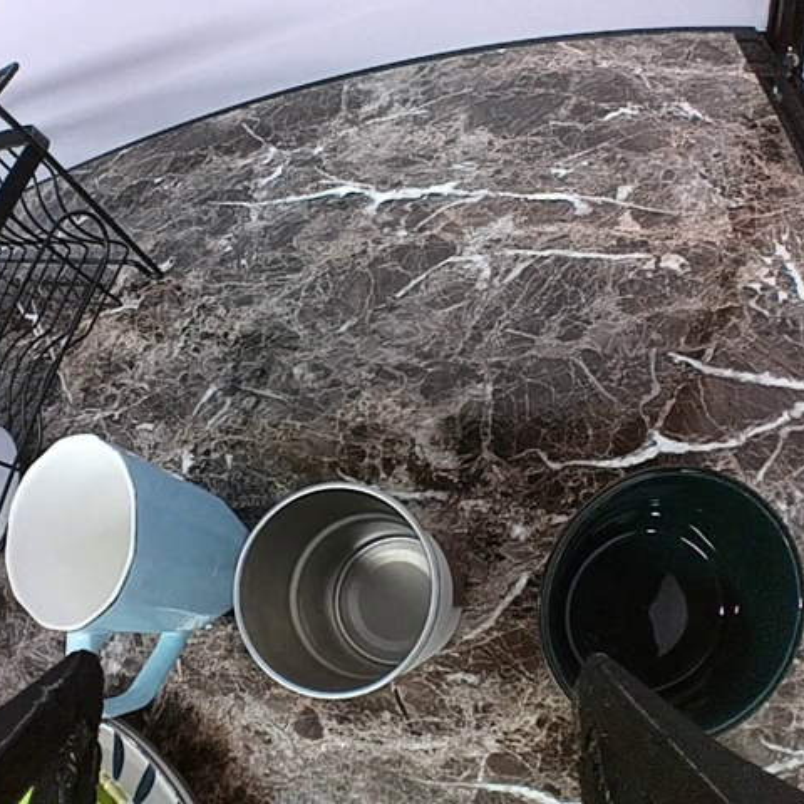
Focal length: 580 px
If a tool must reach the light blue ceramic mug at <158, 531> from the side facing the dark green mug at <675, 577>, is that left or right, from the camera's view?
Right
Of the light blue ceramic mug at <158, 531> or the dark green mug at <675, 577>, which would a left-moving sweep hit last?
The light blue ceramic mug
